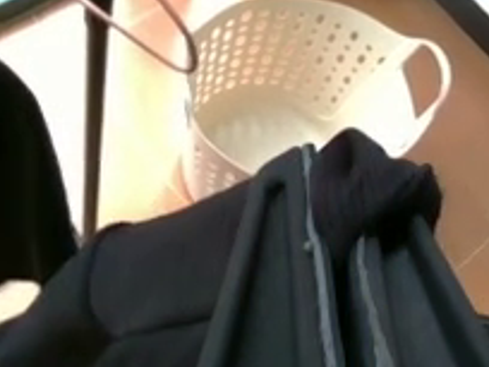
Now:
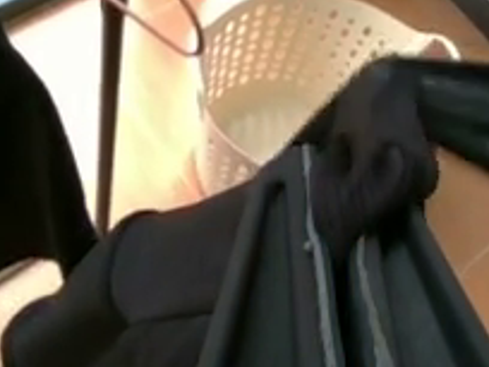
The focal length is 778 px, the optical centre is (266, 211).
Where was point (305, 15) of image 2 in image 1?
[292, 20]
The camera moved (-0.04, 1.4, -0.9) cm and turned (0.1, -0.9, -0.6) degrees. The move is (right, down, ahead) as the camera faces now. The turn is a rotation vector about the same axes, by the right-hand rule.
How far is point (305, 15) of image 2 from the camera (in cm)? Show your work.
In image 1: (292, 20)
Lens distortion: small
With the camera's turn undone = (292, 20) rotated by (-0.1, 0.9, 0.6) degrees = (306, 22)
Parallax in y = 22 − 15 = 7 px, too small to triangulate
Estimated depth ≈ 140.0 cm
